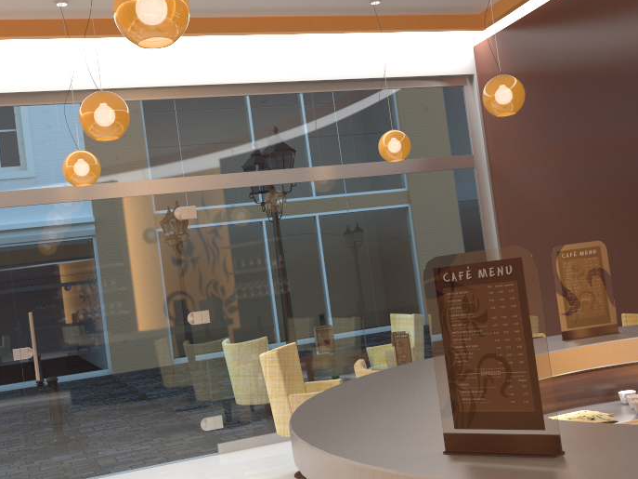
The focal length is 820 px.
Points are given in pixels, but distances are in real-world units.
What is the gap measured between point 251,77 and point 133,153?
138 cm

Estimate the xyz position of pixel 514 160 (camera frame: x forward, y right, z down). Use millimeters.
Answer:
(8496, 2001, -809)

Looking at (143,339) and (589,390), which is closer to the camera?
(589,390)

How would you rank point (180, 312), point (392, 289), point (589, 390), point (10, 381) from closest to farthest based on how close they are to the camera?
point (589, 390)
point (10, 381)
point (180, 312)
point (392, 289)

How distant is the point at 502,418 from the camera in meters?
1.67

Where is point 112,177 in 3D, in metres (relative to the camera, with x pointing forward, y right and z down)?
(7.61, -1.91, -0.57)

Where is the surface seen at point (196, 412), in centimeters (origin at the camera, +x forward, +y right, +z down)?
(768, -115, 162)

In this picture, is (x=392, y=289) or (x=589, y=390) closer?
(x=589, y=390)

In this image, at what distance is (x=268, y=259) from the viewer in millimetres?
8061

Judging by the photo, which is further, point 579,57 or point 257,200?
point 257,200

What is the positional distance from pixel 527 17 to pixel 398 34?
1268 mm

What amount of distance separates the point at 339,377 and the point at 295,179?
6.61 feet

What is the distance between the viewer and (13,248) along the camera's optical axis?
23.8ft

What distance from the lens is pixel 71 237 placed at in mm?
7433

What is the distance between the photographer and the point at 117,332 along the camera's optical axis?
7.50m

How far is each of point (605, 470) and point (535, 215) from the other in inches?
277

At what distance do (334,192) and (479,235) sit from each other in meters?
1.72

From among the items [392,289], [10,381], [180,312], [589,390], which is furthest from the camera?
[392,289]

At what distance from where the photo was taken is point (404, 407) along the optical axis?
2.38 meters

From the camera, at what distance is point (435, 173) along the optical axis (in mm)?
8792

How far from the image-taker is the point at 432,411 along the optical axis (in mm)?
2258

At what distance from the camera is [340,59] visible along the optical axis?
332 inches

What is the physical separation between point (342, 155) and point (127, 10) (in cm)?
541
